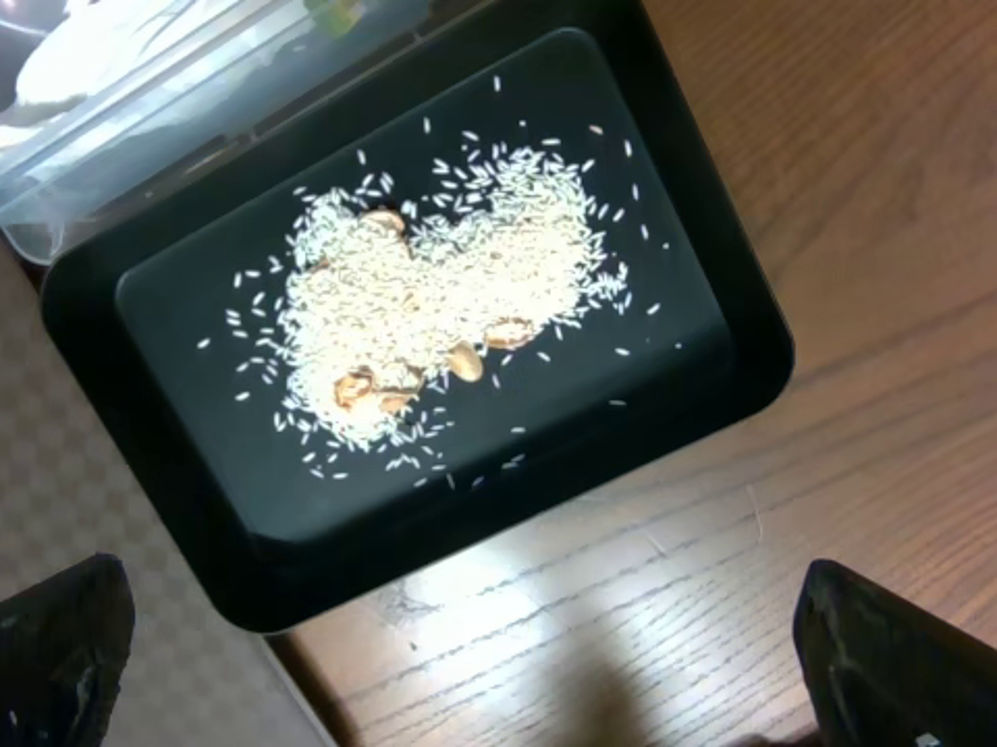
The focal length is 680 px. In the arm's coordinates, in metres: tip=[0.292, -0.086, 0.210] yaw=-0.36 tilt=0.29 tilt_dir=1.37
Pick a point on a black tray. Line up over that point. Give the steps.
Black tray: at (192, 488)
Where the gripper would land: (480, 381)
Offset right in the image ≈ -0.136 m
Offset up in the image ≈ -0.053 m
Image right, in the arm's axes = (cos(yaw), sin(yaw)) = (cos(-0.36), sin(-0.36)) = (0.936, -0.352)
Image up, in the arm's axes = (-sin(yaw), cos(yaw)) = (0.352, 0.936)
Move = offset right × image right + offset up × image up = -0.136 × (0.936, -0.352) + (-0.053) × (0.352, 0.936) = (-0.146, -0.002) m
New position = tip + move = (0.292, -0.086) + (-0.146, -0.002) = (0.146, -0.088) m
Length of the move = √((-0.146)² + (-0.002)²) = 0.146 m
Already lined up (within 0.02 m)? 0.146 ≥ 0.02, so no
